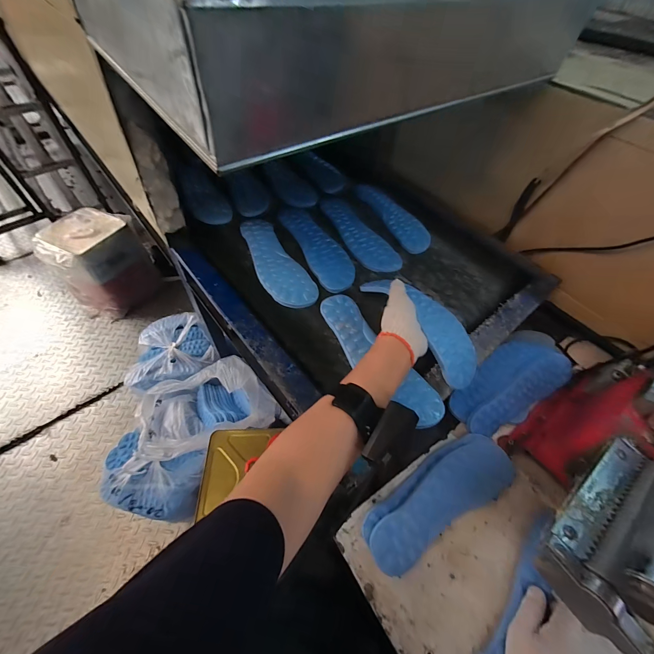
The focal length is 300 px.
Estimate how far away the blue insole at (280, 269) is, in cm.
59.4
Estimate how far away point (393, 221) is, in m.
0.704
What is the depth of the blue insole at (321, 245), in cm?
63.4
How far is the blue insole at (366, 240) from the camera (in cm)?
66.7
